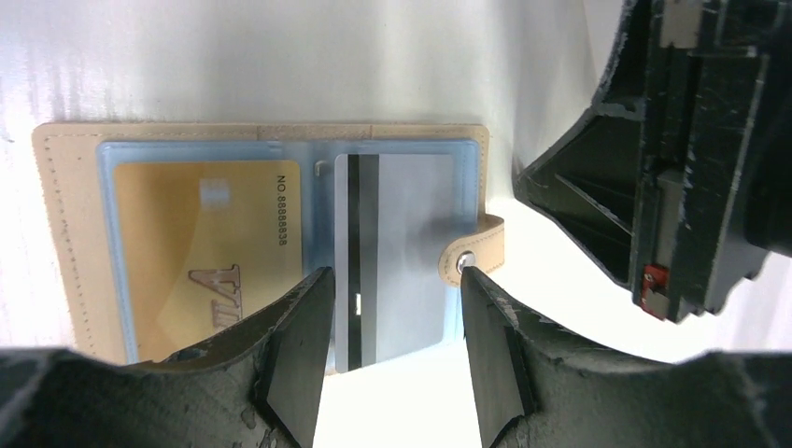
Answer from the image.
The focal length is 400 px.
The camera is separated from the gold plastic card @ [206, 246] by 133 millimetres.
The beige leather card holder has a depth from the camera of 114 millimetres.
